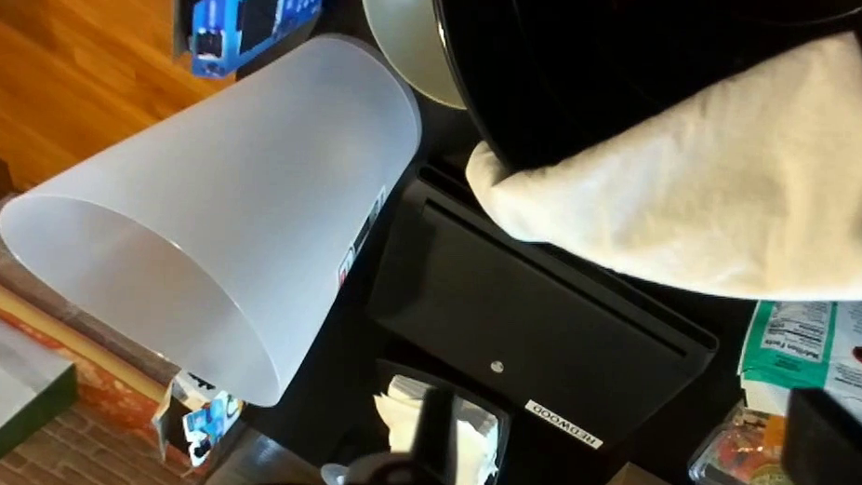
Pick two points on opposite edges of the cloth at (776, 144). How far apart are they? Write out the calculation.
Actual span: about 12.1 cm
Endpoints: (775, 58), (779, 300)
Span in pixels = sqrt((779 - 775)^2 + (300 - 58)^2) = 242 px
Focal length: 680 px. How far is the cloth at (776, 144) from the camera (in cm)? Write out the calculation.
Distance from the camera = focal length * actual span / span in pixels = 680 * 12.1 / 242 = 34.0 cm
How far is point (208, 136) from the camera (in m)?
0.55
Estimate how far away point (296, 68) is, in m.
0.64
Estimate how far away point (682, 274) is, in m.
0.34
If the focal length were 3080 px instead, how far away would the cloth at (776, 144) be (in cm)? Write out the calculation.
Distance from the camera = focal length * actual span / span in pixels = 3080 * 12.1 / 242 = 154.0 cm
